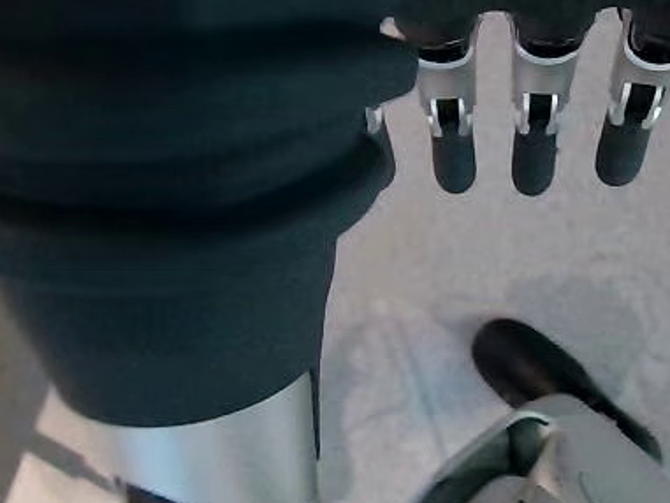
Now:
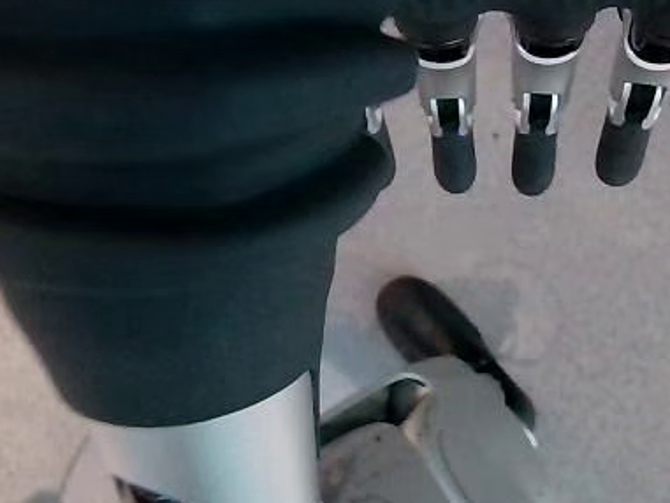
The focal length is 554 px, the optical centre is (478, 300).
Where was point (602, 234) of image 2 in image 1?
out of view
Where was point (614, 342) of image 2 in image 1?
out of view
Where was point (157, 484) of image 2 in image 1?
on the gripper
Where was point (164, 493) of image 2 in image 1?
on the gripper
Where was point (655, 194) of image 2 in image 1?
out of view
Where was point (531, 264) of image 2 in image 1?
[623, 276]
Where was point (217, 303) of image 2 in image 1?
on the gripper
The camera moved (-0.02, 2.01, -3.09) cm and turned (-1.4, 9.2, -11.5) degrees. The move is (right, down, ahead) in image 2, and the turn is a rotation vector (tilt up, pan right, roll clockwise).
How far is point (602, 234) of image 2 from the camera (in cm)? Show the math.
Match in image 1: out of view, so can't triangulate
Depth ~ 56.6 cm
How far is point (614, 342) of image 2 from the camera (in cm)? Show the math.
Match in image 1: out of view, so can't triangulate
Depth ~ 55.6 cm
